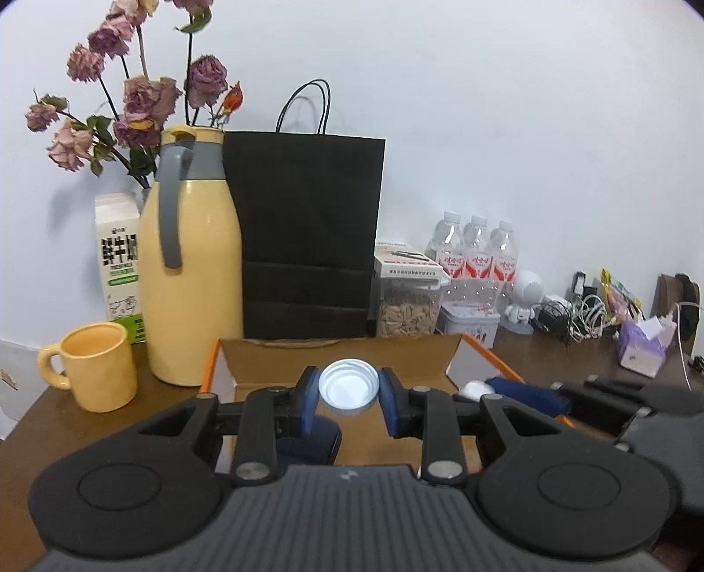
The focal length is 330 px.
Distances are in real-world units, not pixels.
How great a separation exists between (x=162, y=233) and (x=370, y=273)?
1.011ft

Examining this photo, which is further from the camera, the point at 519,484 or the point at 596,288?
the point at 596,288

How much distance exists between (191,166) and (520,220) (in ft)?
2.08

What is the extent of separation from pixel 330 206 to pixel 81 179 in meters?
0.54

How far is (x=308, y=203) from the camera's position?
46.7cm

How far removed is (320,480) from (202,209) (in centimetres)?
33.9

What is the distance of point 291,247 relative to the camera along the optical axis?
1.590 feet

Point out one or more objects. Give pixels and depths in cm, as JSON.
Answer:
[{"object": "open cardboard box", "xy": [453, 352], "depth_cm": 44.4}, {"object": "round white-lidded jar", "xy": [349, 388], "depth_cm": 12.8}]

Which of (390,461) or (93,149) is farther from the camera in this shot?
(93,149)

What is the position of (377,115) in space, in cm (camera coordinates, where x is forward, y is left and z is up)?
(53.3, -5.0, 32.3)

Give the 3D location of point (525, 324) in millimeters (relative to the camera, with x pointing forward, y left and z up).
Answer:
(654, -389, -68)

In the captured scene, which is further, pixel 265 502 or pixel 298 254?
pixel 298 254

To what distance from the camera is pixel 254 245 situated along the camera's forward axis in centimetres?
47.9

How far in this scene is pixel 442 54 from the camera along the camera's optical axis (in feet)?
1.64

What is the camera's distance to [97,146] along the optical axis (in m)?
0.33

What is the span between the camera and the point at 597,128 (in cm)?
57.5

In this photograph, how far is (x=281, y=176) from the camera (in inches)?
17.85

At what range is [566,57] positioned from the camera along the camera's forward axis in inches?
19.95
